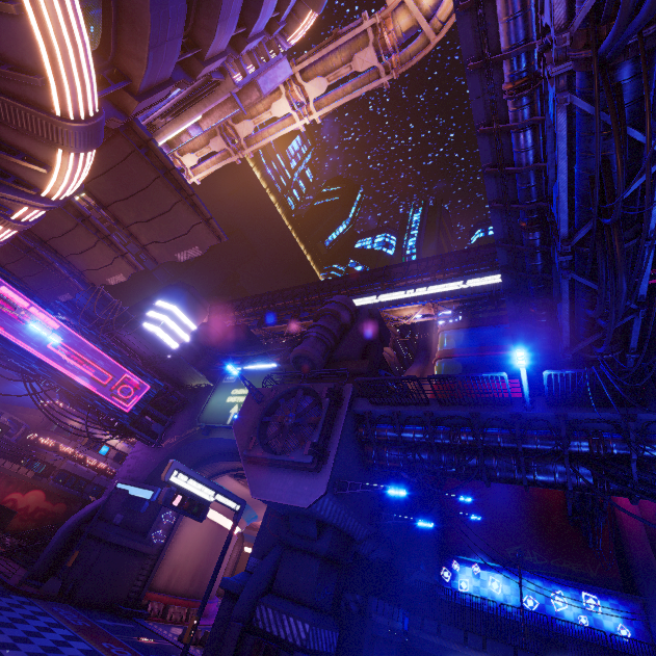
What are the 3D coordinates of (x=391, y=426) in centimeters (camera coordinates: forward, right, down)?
(1664, 317, 495)

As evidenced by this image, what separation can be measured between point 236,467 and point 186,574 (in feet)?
37.8

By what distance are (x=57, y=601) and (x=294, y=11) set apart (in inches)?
1396

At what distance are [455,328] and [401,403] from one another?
31.3m

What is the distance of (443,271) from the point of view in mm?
48352

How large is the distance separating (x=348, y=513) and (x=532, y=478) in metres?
8.19

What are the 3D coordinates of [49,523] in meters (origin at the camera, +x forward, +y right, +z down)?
(39.77, -33.42, 23.47)

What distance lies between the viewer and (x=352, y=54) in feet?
52.0

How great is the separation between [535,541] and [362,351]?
1990 centimetres

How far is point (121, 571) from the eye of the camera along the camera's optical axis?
81.3 feet

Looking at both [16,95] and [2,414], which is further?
[2,414]

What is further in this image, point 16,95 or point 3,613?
point 3,613

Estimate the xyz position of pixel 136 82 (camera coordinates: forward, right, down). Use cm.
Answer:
(723, -417, -535)

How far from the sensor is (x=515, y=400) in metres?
13.7

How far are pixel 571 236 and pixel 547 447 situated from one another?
8.14 m

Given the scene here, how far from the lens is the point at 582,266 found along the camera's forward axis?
10520 millimetres

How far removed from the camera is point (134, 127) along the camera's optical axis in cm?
892

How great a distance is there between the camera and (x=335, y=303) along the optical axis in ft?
94.6

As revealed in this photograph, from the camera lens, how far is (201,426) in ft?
90.6

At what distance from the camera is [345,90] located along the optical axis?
16993mm

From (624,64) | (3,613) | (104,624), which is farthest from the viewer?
(104,624)

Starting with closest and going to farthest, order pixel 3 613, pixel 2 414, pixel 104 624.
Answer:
pixel 3 613 → pixel 104 624 → pixel 2 414

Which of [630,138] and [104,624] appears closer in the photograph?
[630,138]
